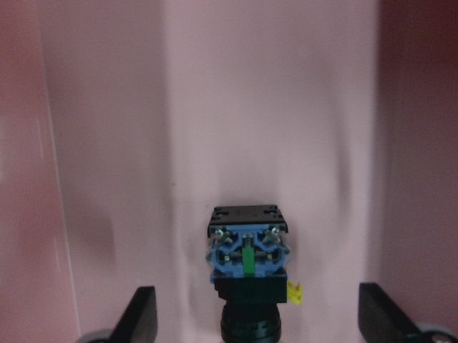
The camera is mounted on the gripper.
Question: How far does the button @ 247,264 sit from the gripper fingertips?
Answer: 1.0 inches in a straight line.

